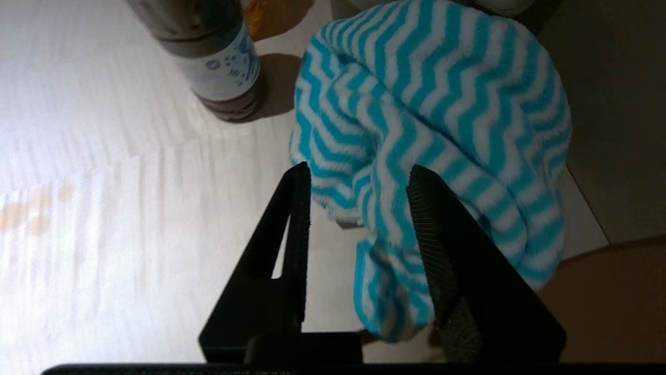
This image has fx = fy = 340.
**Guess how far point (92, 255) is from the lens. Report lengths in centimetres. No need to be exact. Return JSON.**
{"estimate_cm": 29}

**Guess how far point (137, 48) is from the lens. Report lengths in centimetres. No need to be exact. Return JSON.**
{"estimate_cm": 35}

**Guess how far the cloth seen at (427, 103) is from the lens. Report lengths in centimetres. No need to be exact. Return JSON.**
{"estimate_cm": 20}

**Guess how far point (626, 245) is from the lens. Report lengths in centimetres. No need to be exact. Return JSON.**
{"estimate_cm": 28}

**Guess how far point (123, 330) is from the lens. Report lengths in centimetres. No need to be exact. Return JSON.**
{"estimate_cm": 27}

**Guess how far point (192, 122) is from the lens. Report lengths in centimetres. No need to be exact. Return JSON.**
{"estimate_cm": 32}

